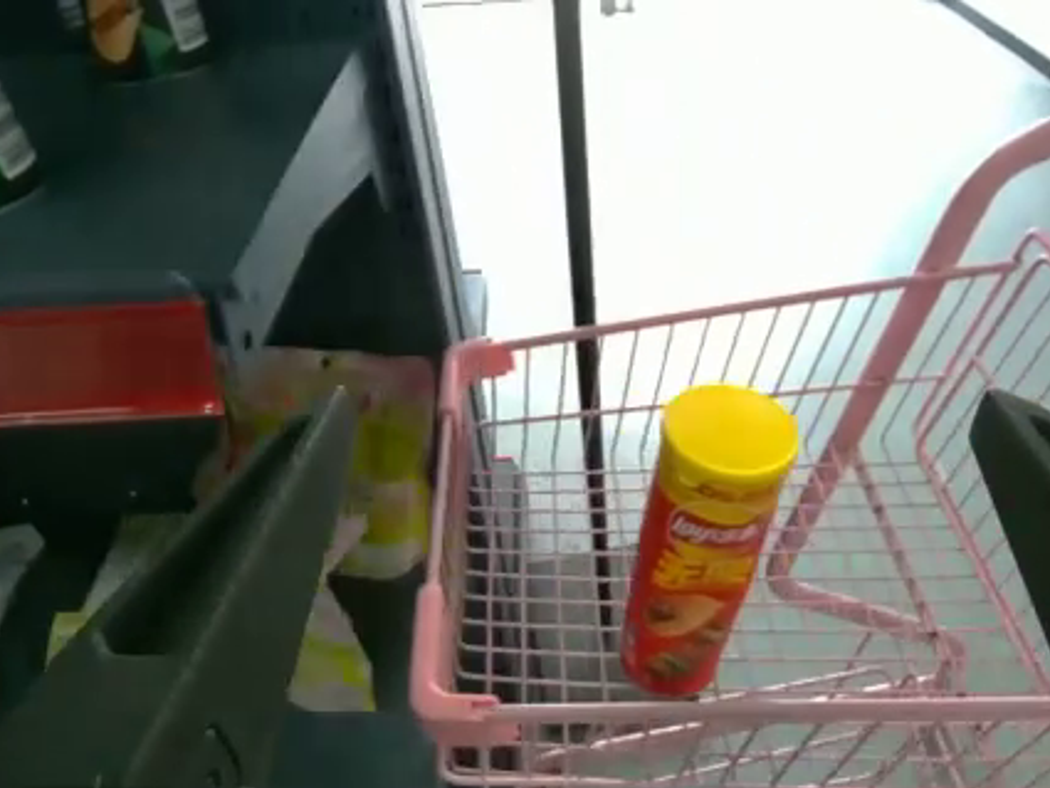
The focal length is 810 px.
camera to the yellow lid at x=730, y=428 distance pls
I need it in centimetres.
41.0 centimetres
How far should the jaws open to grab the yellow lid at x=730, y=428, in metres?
0.067 metres
